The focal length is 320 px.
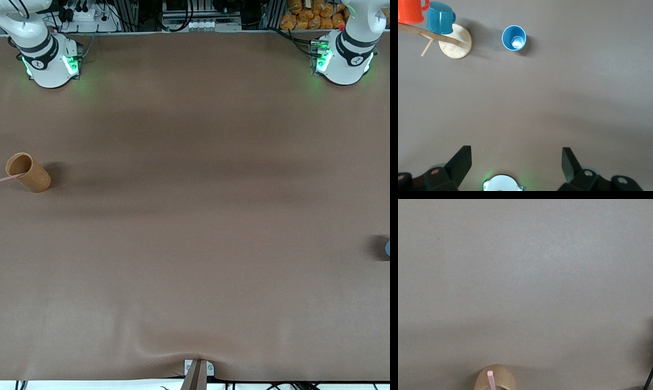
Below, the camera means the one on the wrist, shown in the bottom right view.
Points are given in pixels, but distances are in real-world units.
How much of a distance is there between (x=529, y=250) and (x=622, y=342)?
265 mm

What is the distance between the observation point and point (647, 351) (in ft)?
2.131

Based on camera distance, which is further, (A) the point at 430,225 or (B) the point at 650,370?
(B) the point at 650,370

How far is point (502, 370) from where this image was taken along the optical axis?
597 mm

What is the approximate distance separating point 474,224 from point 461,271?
0.095m

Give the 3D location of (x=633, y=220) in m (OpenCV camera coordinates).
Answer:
(0.214, -0.146, 0.633)

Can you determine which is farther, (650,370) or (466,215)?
(650,370)

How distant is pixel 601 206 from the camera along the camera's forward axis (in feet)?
2.059

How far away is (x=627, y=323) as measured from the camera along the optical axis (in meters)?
0.644

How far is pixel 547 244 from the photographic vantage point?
62.4 centimetres

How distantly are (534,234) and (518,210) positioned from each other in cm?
5.5

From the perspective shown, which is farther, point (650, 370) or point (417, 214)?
point (650, 370)

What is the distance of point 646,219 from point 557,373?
1.164 ft

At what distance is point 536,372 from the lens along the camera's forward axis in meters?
0.637

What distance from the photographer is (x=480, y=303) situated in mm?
622

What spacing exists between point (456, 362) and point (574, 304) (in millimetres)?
263

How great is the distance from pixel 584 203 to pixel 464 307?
0.311m

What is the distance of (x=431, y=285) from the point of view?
61.4 centimetres

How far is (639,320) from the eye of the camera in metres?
0.645

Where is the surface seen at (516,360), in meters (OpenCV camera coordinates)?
(-0.018, 0.134, 0.633)

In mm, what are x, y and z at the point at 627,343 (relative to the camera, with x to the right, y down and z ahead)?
(207, 101, 646)
